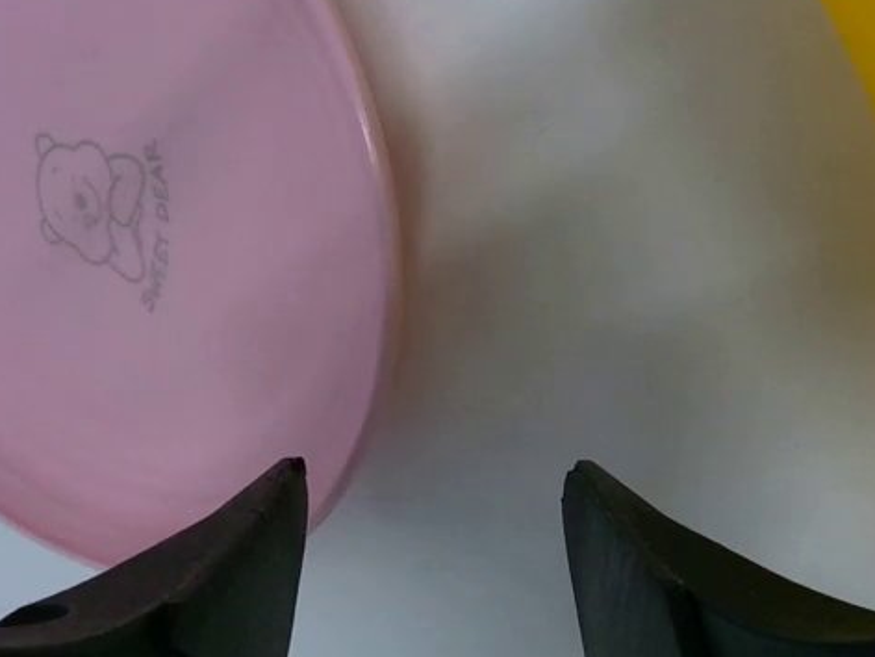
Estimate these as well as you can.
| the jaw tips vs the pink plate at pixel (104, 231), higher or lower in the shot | Lower. |
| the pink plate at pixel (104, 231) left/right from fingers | Left: 8.6 cm. |
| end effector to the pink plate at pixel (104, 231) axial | 7.0 cm. |
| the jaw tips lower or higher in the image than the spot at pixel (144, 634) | Higher. |
